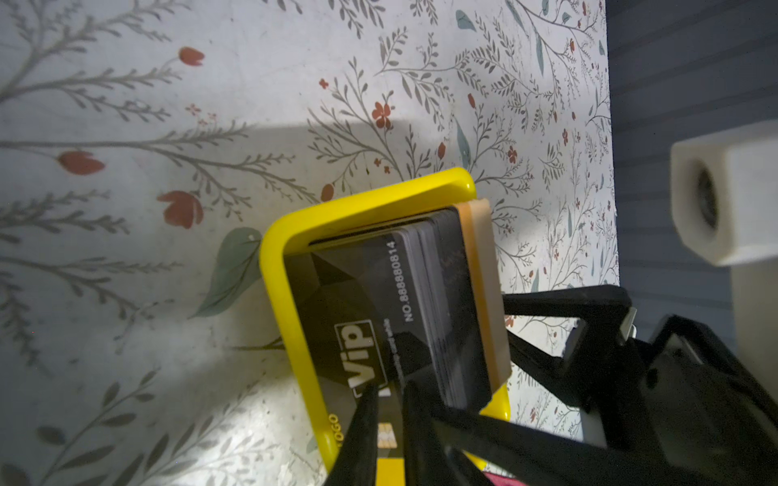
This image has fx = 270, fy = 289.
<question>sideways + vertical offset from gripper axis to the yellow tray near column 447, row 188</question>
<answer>right by 2.5 cm; up by 5.6 cm</answer>
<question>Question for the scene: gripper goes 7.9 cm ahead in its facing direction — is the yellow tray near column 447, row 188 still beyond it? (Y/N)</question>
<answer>N</answer>
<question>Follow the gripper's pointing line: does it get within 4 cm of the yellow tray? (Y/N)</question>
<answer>N</answer>
